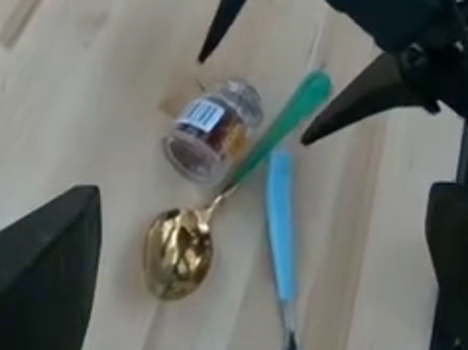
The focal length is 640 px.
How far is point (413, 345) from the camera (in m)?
0.41
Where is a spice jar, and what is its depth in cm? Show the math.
Location: (219, 120)
Endpoints: (181, 174), (249, 84)
Span in the image = √((249 − 181)² + (174 − 84)²) = 113 px
True span ≈ 6.5 cm
Distance from the camera = focal length × true span ÷ span in the image = 640 × 6.5 ÷ 113 = 36.8 cm
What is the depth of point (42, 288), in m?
0.08
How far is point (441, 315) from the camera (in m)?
0.42
